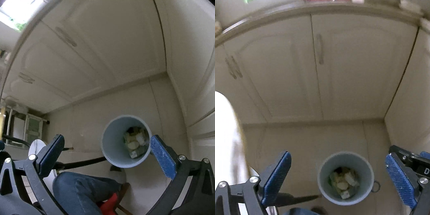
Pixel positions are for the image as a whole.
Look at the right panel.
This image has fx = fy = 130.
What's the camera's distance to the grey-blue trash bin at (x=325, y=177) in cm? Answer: 63.5 centimeters
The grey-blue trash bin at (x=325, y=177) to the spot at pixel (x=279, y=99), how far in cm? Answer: 50.7 centimeters
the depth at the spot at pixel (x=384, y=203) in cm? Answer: 61.0 centimeters
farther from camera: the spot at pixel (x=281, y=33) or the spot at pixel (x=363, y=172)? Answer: the spot at pixel (x=363, y=172)
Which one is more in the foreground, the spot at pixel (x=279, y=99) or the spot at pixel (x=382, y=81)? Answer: the spot at pixel (x=382, y=81)
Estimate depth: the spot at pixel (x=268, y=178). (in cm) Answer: 7.0 centimeters
